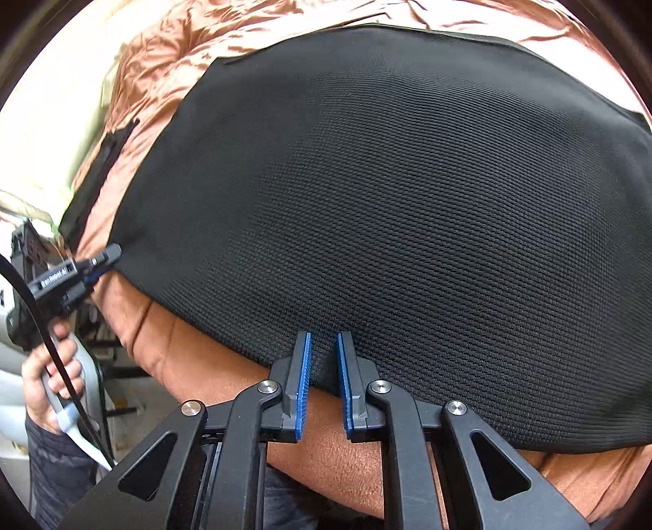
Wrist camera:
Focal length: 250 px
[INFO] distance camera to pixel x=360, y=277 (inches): 5
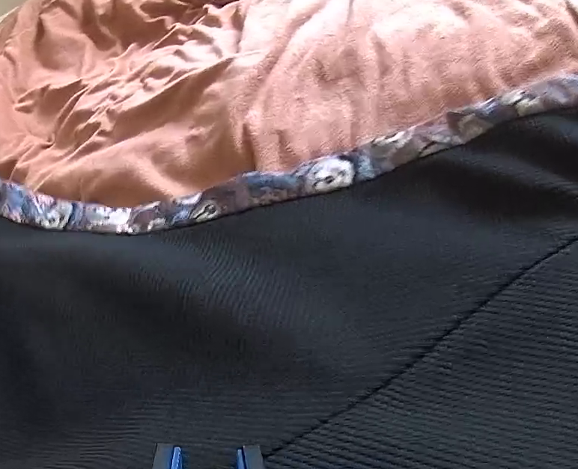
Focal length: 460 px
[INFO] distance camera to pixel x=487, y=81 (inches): 10
